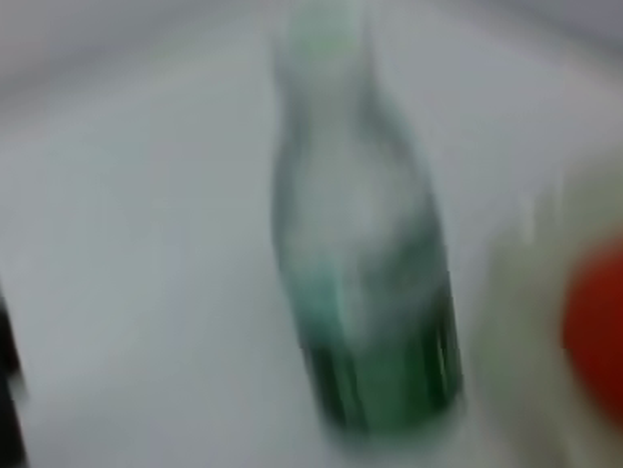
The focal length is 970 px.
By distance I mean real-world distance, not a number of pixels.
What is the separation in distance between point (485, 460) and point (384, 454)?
5.0 centimetres

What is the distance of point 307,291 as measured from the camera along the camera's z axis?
0.335 meters

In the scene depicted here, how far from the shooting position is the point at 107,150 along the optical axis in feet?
2.105

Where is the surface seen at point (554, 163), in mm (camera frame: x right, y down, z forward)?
(130, -38, 534)

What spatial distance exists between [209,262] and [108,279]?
0.057 m

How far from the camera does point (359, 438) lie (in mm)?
366

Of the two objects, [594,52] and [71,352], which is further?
[594,52]

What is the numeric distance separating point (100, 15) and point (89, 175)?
0.167m

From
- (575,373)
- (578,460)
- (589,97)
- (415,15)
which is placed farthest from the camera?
(415,15)

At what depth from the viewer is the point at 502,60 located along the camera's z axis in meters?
0.627

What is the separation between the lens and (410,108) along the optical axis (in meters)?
0.605

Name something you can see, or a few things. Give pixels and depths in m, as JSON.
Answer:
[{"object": "bottle", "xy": [368, 268], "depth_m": 0.325}]

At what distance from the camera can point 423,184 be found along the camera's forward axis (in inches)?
12.87

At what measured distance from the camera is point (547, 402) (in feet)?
1.157

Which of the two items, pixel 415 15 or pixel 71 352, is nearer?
pixel 71 352

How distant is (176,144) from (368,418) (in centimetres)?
31.8

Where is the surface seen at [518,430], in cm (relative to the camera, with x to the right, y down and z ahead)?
(8.4, 7.9, 40.4)

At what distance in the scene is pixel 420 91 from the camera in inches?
24.39
